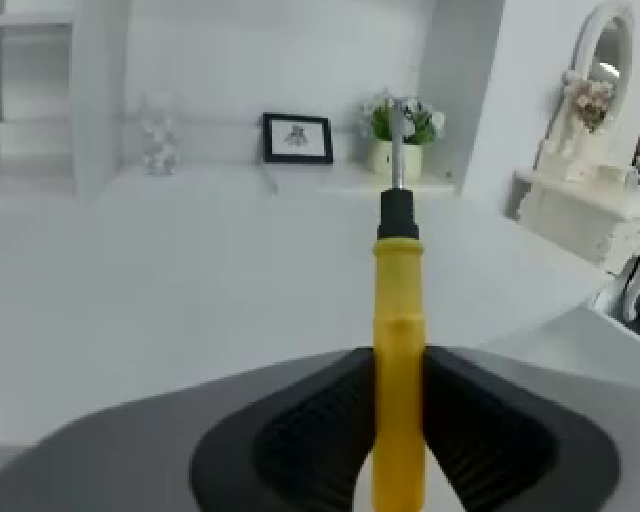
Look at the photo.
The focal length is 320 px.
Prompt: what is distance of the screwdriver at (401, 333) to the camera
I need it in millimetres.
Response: 106 mm.

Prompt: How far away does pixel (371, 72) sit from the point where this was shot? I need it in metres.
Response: 0.679 m.

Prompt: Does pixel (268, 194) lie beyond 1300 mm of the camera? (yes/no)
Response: No.

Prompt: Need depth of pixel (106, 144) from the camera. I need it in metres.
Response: 0.486 m.

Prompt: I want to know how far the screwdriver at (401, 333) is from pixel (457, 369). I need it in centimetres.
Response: 2.4 cm.

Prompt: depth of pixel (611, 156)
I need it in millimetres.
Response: 1147 mm.

